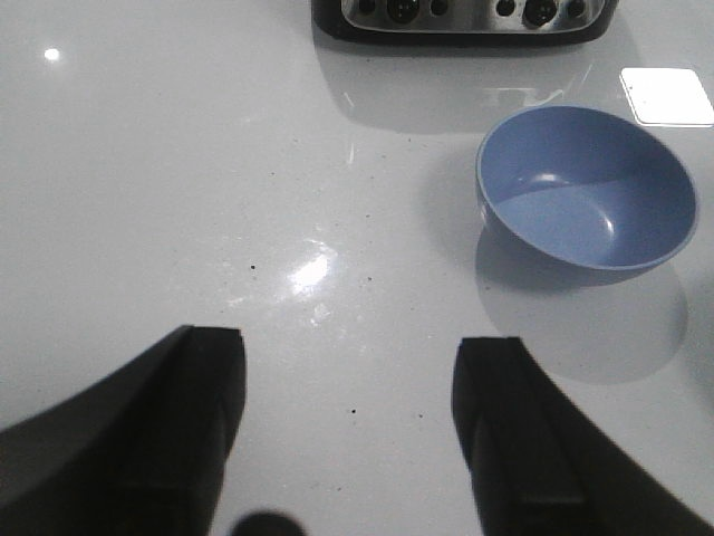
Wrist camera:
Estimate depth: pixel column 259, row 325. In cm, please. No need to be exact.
34
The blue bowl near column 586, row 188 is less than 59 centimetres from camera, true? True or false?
true
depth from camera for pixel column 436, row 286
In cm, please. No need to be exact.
36
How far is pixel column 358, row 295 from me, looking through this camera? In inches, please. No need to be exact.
14
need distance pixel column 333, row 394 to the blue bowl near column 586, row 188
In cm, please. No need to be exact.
23
